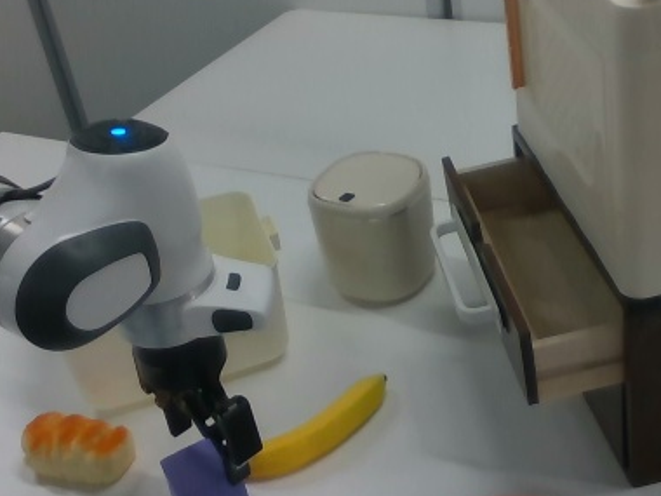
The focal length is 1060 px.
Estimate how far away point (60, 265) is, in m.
0.72
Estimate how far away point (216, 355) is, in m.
0.89
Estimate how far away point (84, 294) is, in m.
0.73
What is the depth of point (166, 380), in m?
0.88
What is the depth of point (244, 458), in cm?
90.6
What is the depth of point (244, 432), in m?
0.90
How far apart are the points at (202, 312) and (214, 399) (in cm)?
10.0
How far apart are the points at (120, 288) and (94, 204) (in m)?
0.06
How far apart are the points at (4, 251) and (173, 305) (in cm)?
14.1
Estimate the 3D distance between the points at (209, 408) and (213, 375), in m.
0.03
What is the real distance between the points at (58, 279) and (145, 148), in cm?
11.2
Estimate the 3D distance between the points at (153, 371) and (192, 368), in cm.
3.2
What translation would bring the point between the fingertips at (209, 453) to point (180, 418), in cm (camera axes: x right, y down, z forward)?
-3.1, -3.0, 1.6
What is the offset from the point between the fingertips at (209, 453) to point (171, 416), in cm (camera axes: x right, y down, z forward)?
-3.7, -3.3, 0.7
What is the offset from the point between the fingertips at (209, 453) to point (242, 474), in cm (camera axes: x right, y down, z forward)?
3.7, 1.1, -4.1
